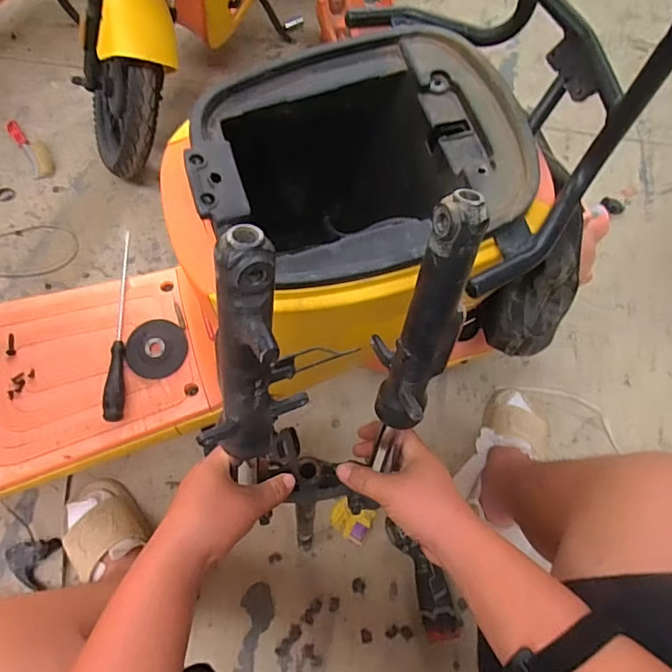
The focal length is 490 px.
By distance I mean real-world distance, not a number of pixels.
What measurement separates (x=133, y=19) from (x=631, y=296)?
1.282 m

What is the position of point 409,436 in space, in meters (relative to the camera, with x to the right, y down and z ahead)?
(0.072, 0.098, 0.481)

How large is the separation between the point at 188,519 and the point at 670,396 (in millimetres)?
1082

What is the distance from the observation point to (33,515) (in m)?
0.847

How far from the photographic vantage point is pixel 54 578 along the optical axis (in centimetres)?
79.9

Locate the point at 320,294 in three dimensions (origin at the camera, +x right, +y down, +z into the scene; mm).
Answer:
(-14, -36, 433)

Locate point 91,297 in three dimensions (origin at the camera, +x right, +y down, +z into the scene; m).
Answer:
(-0.372, -0.058, 0.751)

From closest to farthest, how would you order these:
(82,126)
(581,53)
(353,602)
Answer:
(581,53)
(353,602)
(82,126)

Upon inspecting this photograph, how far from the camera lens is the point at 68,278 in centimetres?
113.2

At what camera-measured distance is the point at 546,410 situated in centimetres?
100.2

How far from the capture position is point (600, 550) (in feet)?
1.352

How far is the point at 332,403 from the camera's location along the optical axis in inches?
38.65

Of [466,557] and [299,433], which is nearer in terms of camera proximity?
[466,557]

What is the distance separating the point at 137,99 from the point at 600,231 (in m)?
0.957

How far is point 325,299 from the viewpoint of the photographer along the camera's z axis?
1.423 feet

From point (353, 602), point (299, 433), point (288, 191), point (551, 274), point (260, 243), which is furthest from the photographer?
point (299, 433)

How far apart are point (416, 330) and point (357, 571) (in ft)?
2.017

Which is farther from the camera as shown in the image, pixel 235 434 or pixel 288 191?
pixel 288 191

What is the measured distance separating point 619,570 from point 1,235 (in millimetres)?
1385

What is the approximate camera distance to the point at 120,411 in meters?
0.658

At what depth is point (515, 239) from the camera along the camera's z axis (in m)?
0.438

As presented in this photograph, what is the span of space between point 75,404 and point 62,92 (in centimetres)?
124.7

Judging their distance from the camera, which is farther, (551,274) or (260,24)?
(260,24)
